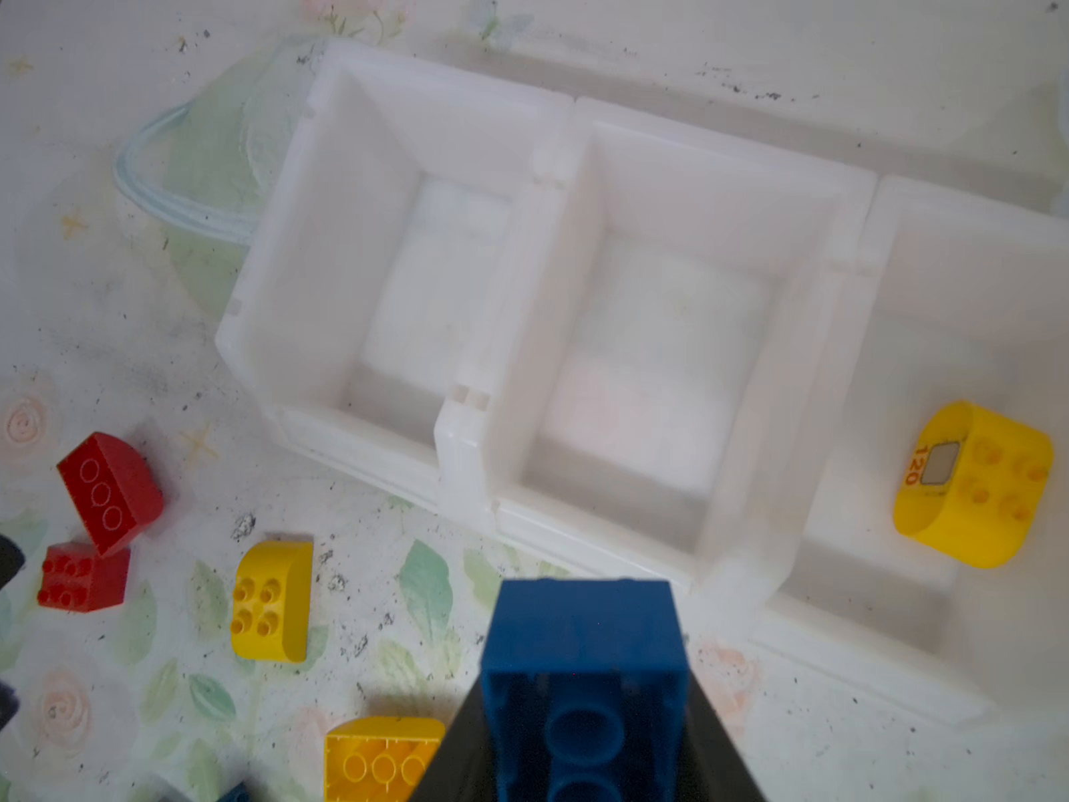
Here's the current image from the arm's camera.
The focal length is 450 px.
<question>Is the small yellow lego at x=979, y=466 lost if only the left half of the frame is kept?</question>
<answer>yes</answer>
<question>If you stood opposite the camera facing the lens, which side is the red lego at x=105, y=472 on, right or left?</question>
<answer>right</answer>
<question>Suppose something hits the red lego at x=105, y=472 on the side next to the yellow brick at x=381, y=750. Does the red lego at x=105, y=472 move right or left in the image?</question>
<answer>left</answer>
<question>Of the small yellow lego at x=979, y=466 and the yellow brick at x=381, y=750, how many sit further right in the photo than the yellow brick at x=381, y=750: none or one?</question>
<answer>one</answer>
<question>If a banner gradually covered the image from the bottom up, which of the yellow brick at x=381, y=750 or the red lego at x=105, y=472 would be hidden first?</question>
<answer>the yellow brick</answer>
